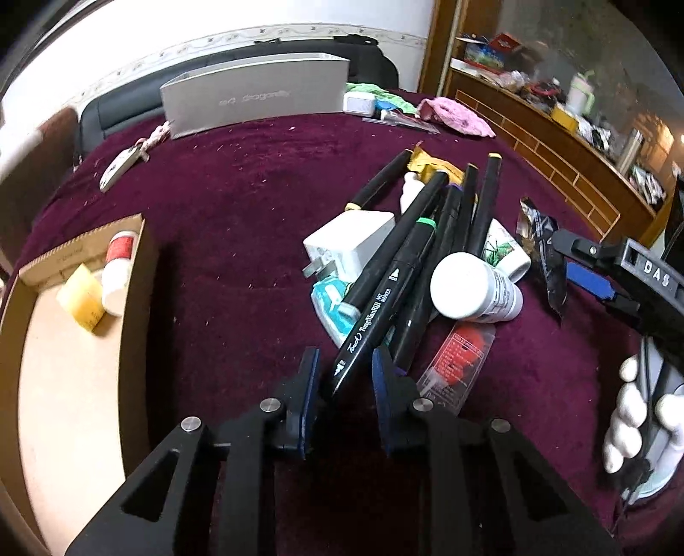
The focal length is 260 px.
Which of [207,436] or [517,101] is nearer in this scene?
[207,436]

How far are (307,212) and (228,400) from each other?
0.520 feet

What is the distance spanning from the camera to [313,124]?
0.332 meters

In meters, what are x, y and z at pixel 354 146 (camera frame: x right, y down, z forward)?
(0.015, -0.182, 0.297)

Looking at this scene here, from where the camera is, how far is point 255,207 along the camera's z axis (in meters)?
0.214

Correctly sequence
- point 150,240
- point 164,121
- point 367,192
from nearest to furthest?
point 150,240
point 367,192
point 164,121

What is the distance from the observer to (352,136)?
316 millimetres

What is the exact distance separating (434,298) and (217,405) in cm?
13.0

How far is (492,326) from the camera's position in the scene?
0.156 meters

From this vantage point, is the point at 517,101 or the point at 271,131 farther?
the point at 517,101

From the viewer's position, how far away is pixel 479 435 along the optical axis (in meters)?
0.062

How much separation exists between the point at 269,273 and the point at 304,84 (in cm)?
32.6

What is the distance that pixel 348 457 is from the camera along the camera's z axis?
115mm

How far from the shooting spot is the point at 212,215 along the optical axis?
20.6cm

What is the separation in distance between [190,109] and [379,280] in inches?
15.20

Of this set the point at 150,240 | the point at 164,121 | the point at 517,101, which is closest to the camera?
the point at 150,240

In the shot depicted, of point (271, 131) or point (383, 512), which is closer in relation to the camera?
point (383, 512)

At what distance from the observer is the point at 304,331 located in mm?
154

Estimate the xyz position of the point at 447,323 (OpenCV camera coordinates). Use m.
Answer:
(0.070, 0.022, 0.164)

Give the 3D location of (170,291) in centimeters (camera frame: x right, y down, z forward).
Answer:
(-12.4, 0.1, 15.9)

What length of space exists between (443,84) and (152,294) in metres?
1.659

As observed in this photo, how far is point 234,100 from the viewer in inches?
11.38

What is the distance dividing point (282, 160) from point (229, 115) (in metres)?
0.168
